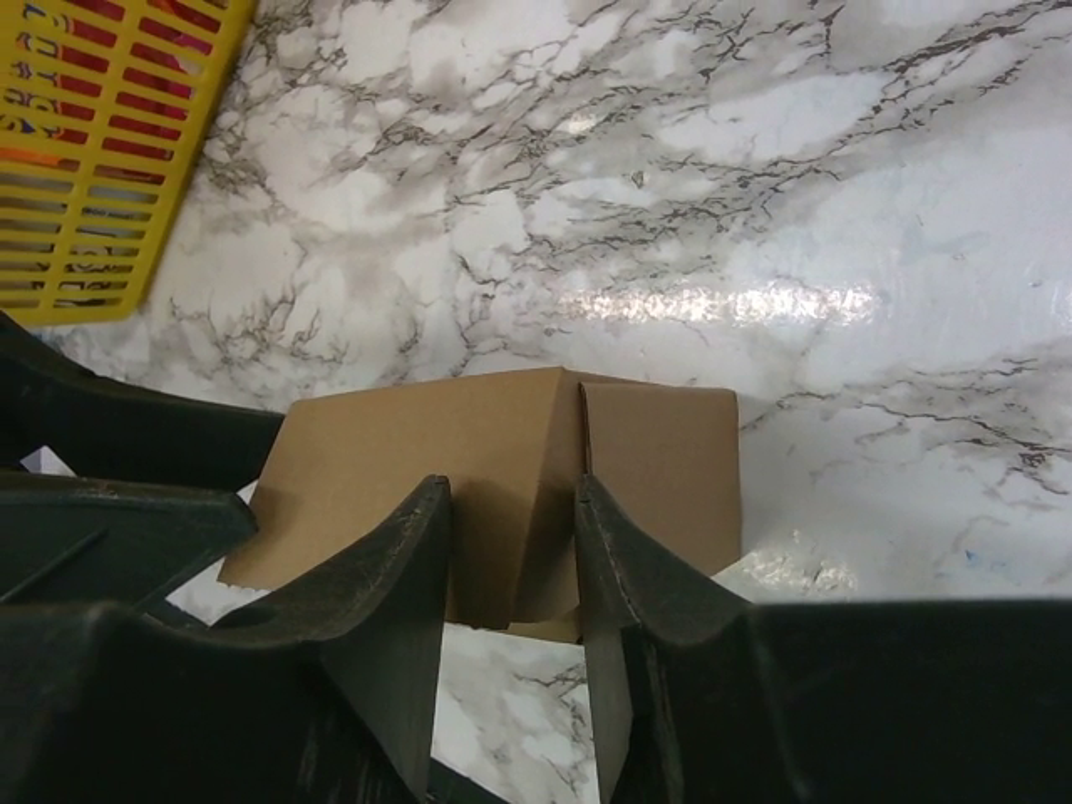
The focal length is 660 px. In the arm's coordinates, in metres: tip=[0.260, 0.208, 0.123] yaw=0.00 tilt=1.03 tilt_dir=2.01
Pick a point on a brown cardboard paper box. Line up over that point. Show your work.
Brown cardboard paper box: pixel (511, 436)
Spot straight below the gripper: (513, 492)
Gap right in the image ≈ 0.000 m
Gap up in the image ≈ 0.013 m
Image right, in the arm's axes = (cos(yaw), sin(yaw)) = (cos(0.00), sin(0.00)) = (1.000, 0.000)
Image up, in the arm's axes = (-sin(yaw), cos(yaw)) = (0.000, 1.000)
Move = gap right · image right + gap up · image up = 0.000 · (1.000, 0.000) + 0.013 · (0.000, 1.000) = (0.000, 0.013) m
New position = tip + move = (0.260, 0.208) + (0.000, 0.013) = (0.260, 0.221) m
Length of the move = √(0.000² + 0.013²) = 0.013 m
Lined up before the move (within 0.02 m)? 0.013 < 0.02, so yes
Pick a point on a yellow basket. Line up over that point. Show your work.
Yellow basket: pixel (109, 82)
Spot straight below the gripper: (513, 492)
Gap right in the image ≈ -0.309 m
Gap up in the image ≈ 0.205 m
Image right, in the arm's axes = (cos(yaw), sin(yaw)) = (cos(0.00), sin(0.00)) = (1.000, 0.000)
Image up, in the arm's axes = (-sin(yaw), cos(yaw)) = (0.000, 1.000)
Move = gap right · image right + gap up · image up = -0.309 · (1.000, 0.000) + 0.205 · (0.000, 1.000) = (-0.309, 0.205) m
New position = tip + move = (0.260, 0.208) + (-0.309, 0.205) = (-0.049, 0.413) m
Length of the move = √((-0.309)² + 0.205²) = 0.371 m
Lined up before the move (within 0.02 m)? 0.371 ≥ 0.02, so no
